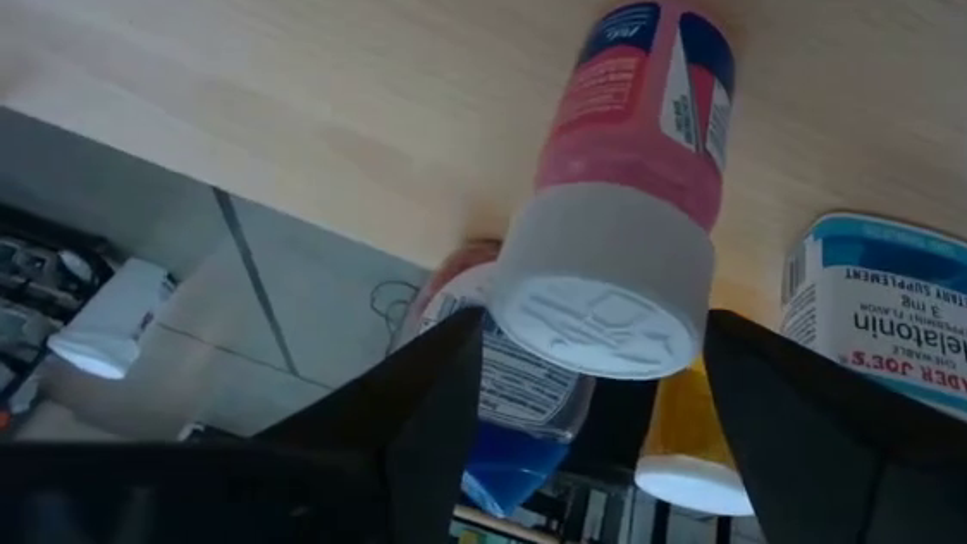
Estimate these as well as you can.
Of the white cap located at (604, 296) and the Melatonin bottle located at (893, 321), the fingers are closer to the white cap.
